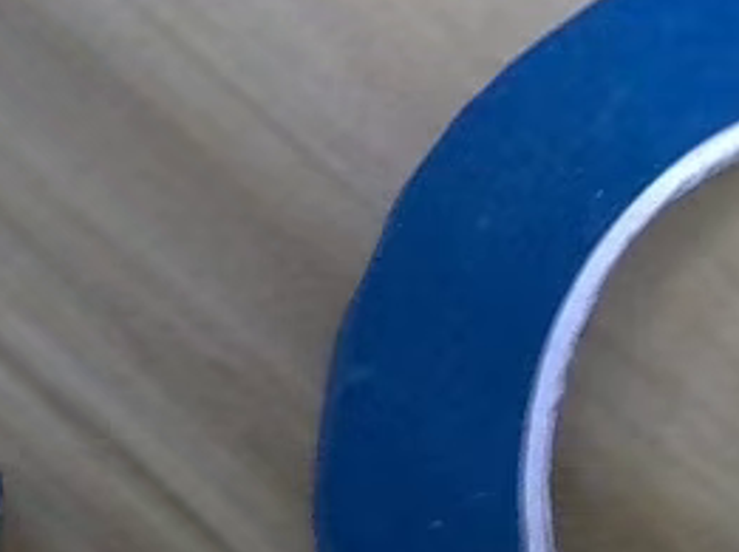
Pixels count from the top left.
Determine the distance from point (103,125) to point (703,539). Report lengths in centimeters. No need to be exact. roughly 7 cm
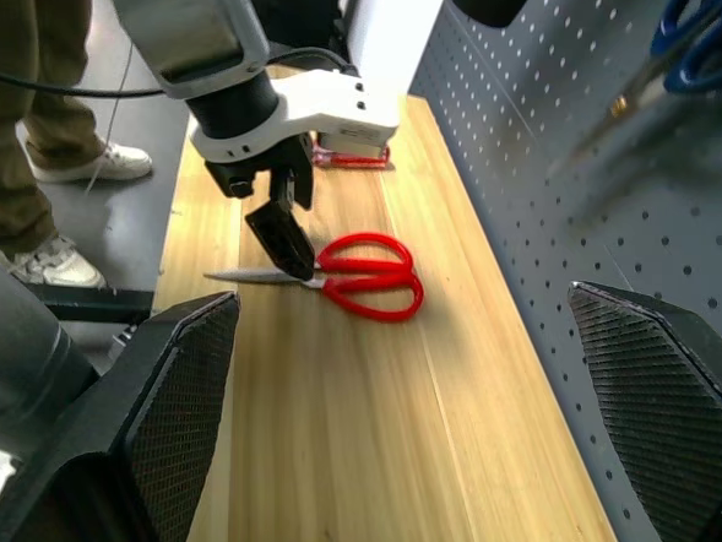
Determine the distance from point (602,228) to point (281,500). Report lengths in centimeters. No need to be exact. roughly 28 cm
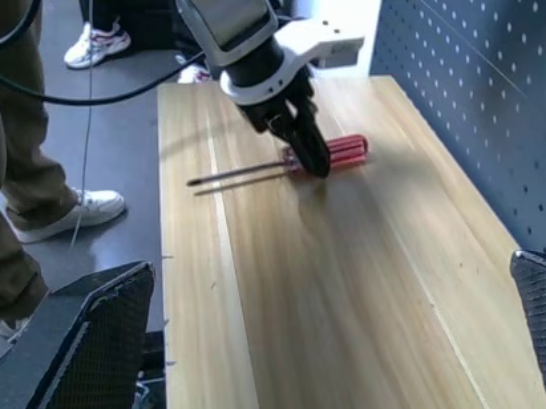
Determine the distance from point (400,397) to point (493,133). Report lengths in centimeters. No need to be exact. roughly 27 cm
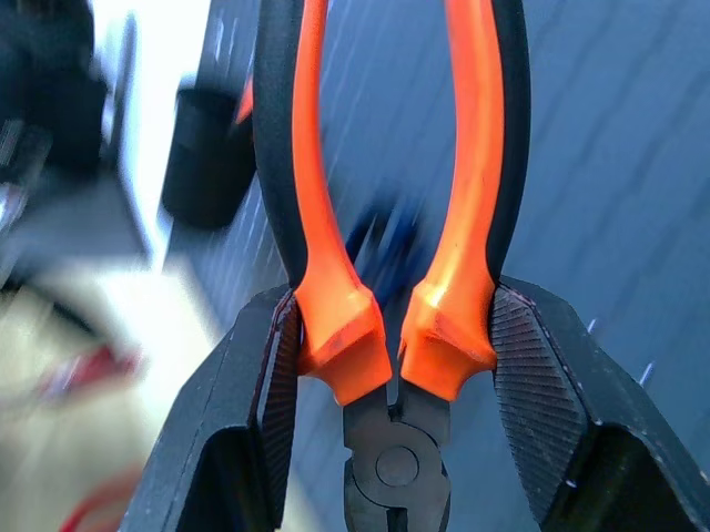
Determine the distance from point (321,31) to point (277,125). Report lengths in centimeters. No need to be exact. roughly 2 cm
